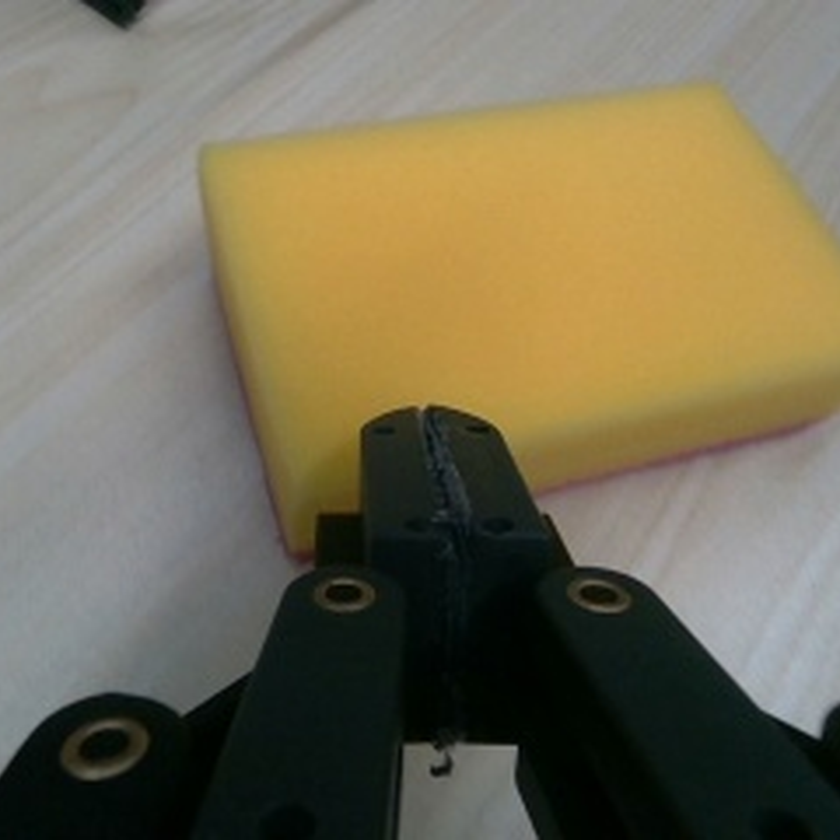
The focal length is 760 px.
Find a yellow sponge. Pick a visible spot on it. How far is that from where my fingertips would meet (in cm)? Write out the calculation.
Where the fingertips would meet: at (426, 463), depth ≈ 11.2 cm
Yellow sponge: at (561, 267), depth ≈ 11.6 cm
Forward = object depth - fingertip depth = 11.6 - 11.2 = 0.4 cm
Right of the fingertips ≈ 2.1 cm
Down from the fingertips ≈ -3.0 cm
Total distance = √(forward² + right² + down²) = √(0.4² + 2.1² + (-3.0)²) = 3.7 cm
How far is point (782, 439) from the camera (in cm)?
15.0
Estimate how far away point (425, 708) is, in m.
0.078
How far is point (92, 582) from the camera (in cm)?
12.7
